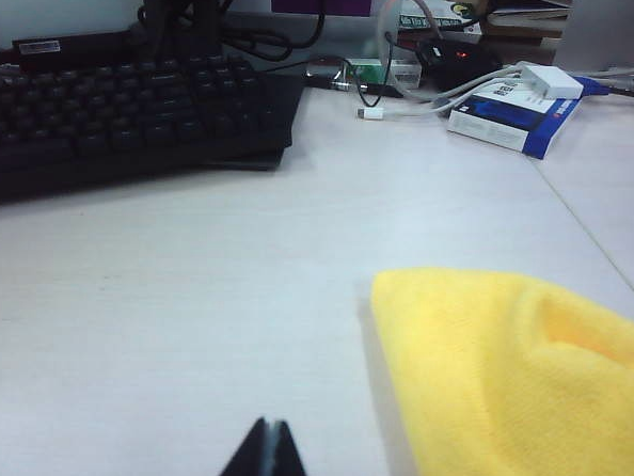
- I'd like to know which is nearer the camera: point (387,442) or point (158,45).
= point (387,442)
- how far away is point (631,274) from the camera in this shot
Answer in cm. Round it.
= 32
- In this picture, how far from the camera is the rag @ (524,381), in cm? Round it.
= 20
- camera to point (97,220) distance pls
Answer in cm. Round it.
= 35
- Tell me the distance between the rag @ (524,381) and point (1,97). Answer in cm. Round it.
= 42
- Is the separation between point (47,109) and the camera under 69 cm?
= Yes
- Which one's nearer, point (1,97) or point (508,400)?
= point (508,400)
